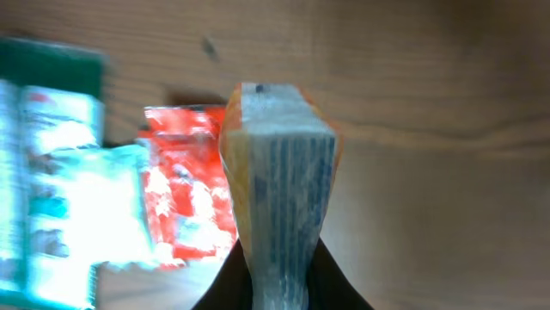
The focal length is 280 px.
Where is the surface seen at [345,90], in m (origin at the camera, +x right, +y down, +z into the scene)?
(0.067, -0.058, 0.259)

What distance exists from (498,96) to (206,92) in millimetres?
269

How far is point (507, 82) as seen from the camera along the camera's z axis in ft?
0.818

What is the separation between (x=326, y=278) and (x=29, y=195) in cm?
34.5

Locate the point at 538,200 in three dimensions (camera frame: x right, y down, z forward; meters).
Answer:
(0.260, 0.045, 0.270)

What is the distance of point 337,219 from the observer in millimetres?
286

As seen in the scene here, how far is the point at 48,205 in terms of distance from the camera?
283 millimetres

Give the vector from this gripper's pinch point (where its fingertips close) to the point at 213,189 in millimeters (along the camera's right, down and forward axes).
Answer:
(-52, -3, 152)

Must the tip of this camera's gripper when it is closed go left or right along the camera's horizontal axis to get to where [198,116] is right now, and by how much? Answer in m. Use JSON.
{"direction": "left", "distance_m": 0.067}

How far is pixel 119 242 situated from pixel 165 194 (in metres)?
0.074

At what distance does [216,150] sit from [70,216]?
0.557ft

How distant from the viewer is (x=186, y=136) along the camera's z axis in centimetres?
25.4

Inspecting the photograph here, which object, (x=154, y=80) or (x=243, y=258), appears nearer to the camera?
(x=243, y=258)

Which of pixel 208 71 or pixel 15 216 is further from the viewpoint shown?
pixel 15 216

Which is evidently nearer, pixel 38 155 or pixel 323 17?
pixel 323 17

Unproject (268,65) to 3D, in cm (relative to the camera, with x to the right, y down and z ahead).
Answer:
(-0.4, -8.1, 25.8)

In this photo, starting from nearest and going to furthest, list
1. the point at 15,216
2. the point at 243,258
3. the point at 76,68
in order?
1. the point at 243,258
2. the point at 76,68
3. the point at 15,216

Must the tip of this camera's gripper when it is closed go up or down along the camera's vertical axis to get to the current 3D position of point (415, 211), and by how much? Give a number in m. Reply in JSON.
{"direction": "down", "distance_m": 0.023}

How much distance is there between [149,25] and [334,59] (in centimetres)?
17.4

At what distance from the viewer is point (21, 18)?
0.853 feet

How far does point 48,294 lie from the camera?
12.20 inches

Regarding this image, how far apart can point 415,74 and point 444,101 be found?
3.7 centimetres

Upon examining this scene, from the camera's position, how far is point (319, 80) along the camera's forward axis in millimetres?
258

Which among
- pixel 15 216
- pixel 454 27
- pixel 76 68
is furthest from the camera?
pixel 15 216

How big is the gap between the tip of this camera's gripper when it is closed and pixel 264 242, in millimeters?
34

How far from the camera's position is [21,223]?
29.3 centimetres

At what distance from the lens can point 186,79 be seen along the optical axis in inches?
10.39
